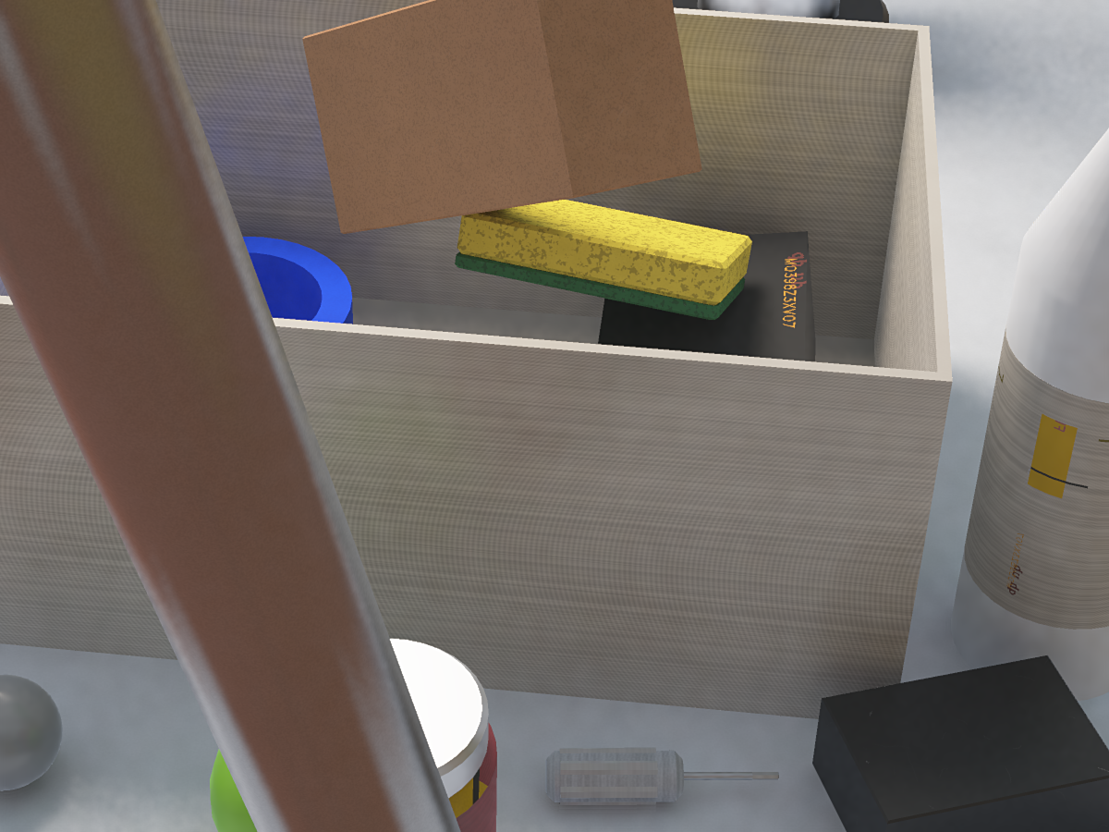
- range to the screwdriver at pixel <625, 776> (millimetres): 810
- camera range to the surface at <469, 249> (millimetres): 913
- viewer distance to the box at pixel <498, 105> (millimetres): 813
